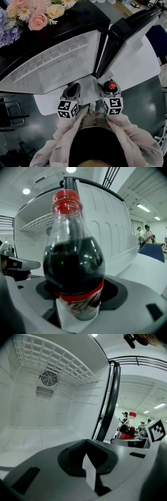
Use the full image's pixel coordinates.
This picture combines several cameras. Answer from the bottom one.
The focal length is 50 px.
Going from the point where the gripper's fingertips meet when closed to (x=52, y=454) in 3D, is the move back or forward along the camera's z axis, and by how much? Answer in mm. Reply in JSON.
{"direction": "back", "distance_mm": 59}

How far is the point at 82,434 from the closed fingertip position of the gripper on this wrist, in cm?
14.6

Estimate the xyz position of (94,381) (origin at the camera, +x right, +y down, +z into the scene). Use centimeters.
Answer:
(5.3, -17.5, 20.0)

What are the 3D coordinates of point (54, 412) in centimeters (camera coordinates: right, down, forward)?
(-16.7, -3.0, 26.3)

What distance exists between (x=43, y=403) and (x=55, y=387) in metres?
0.11

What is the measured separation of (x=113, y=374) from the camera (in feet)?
0.54

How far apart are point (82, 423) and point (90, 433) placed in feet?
0.22

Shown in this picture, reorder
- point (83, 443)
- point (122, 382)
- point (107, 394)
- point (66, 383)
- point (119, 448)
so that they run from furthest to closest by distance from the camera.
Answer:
point (122, 382)
point (66, 383)
point (107, 394)
point (83, 443)
point (119, 448)

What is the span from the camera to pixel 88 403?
0.23 meters

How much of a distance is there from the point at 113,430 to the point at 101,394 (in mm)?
181

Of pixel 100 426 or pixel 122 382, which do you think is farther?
pixel 122 382

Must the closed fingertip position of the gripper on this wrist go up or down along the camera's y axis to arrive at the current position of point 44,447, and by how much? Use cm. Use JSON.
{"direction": "down", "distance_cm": 4.6}

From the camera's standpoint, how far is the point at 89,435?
0.23 metres

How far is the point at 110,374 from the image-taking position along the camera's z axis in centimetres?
17.0

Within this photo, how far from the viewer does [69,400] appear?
11.96 inches

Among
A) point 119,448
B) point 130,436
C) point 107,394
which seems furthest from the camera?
point 107,394

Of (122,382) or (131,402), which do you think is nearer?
(122,382)

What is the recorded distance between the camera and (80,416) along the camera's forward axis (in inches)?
10.50

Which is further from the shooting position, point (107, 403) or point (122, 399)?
point (122, 399)

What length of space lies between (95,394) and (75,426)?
204 millimetres

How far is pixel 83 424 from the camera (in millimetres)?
247

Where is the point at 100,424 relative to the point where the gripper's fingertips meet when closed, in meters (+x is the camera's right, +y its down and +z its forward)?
(0.064, -0.018, 0.100)

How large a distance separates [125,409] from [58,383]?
6316mm

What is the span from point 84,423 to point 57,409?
0.18 meters

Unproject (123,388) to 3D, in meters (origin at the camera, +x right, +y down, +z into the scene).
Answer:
(2.302, -1.694, 2.116)

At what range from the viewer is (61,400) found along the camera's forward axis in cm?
27.1

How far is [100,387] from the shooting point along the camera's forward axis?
192mm
